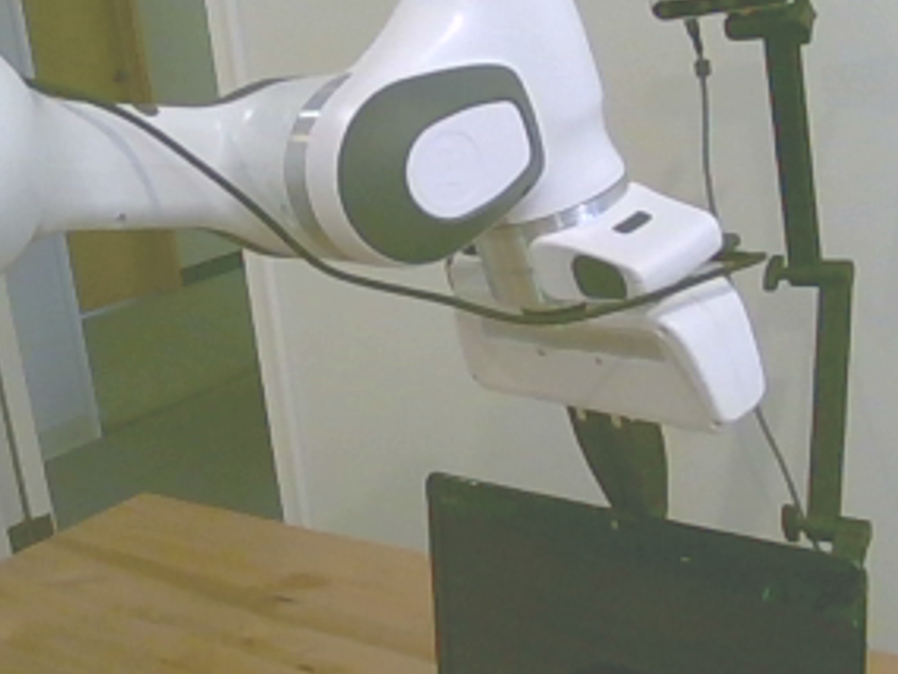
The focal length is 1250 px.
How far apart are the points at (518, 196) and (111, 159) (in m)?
0.195
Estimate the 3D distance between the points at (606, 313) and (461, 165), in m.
0.118
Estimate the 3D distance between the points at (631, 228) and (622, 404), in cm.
10.4
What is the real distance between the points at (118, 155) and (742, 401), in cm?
32.6
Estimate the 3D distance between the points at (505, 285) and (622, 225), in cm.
6.9
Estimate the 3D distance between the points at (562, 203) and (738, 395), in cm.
12.7
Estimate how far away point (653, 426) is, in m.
0.695
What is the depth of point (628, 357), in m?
0.644
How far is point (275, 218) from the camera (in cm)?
62.1
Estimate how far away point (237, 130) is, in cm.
63.9
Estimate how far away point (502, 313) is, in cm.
71.7
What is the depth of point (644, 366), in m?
0.637
